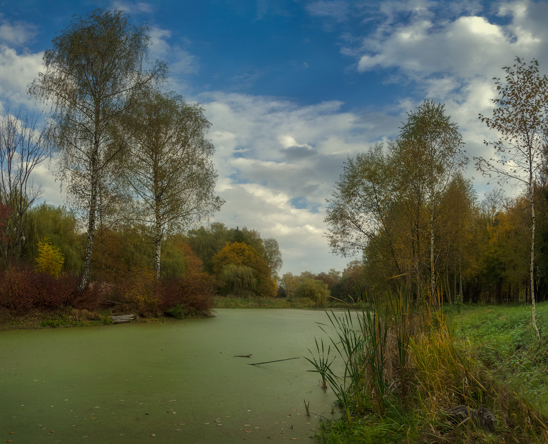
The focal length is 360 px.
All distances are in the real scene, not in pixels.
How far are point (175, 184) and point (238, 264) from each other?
18.8 metres

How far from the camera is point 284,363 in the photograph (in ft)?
19.4

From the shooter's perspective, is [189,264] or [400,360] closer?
[400,360]

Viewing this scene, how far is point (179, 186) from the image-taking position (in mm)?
13133

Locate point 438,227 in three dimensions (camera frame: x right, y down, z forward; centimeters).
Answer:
(548, 18, 1202)

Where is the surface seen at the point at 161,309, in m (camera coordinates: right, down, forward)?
(-3.66, 2.84, 11.72)

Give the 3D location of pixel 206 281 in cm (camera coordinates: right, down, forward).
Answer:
(-261, 229, 1388)

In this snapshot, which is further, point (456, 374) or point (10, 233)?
point (10, 233)

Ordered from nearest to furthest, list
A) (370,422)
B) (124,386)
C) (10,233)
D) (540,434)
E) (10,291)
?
1. (540,434)
2. (370,422)
3. (124,386)
4. (10,291)
5. (10,233)

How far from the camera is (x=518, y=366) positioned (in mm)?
4543

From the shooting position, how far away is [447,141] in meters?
11.7

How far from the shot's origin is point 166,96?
13680mm

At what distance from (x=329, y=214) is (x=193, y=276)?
236 inches

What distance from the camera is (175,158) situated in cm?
1334

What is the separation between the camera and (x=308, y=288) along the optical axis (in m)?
29.0

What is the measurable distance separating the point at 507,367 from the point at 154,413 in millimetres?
3953

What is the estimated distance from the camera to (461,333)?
7.27 metres

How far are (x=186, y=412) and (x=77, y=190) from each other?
355 inches

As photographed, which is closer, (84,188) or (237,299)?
(84,188)

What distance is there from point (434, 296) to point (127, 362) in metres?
4.44

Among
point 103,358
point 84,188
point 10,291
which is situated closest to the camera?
point 103,358

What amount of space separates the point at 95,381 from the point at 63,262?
11.7 m

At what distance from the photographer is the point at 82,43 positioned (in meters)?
10.7
